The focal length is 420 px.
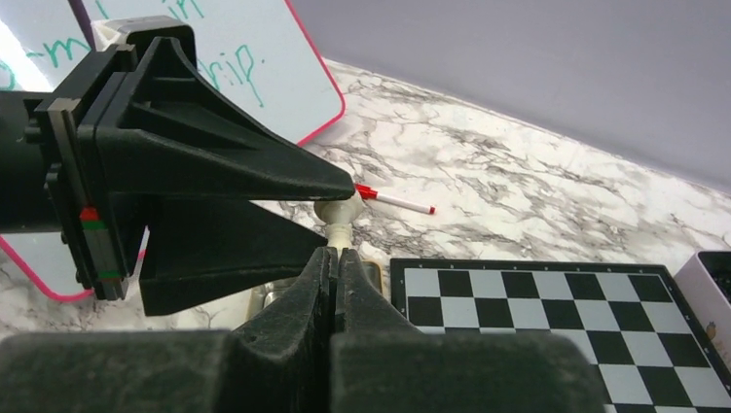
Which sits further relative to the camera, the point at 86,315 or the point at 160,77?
the point at 86,315

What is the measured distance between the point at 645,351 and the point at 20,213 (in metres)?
0.445

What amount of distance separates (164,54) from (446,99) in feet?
1.851

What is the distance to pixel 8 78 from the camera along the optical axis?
0.368 meters

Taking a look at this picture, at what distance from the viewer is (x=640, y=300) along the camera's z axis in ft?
1.326

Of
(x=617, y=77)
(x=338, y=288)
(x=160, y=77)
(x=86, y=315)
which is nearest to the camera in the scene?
(x=338, y=288)

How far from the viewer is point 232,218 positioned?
18.2 centimetres

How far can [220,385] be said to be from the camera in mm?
33

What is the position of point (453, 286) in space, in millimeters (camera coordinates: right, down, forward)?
(84, 77, 412)

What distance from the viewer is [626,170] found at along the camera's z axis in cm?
56.7

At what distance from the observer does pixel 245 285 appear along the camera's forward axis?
166 mm

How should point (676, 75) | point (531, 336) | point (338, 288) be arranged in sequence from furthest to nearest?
point (676, 75) > point (338, 288) > point (531, 336)

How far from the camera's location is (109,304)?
1.337 ft

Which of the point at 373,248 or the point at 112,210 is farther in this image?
the point at 373,248

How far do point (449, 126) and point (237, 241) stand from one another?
0.511m

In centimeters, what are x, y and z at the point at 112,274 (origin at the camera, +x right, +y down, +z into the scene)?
(-9.0, 2.4, 14.7)

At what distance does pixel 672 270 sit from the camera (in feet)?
1.477

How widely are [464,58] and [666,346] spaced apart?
46.4 centimetres

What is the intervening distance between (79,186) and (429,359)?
135 mm

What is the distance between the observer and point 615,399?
338 millimetres

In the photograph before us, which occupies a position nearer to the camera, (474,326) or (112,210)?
(112,210)

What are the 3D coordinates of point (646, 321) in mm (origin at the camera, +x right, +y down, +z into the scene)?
(256, 105, 389)

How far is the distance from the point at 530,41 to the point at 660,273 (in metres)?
0.340
